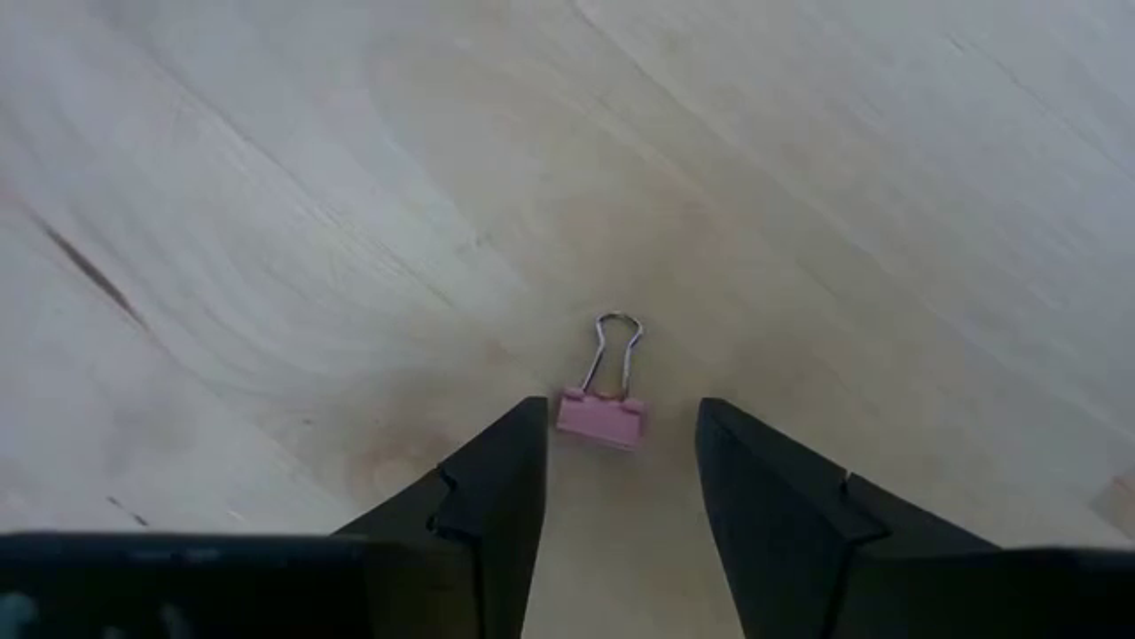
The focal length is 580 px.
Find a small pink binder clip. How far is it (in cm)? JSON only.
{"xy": [605, 418], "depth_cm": 11.3}
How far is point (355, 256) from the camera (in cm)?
11.5
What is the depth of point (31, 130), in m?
0.118
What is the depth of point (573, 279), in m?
0.112
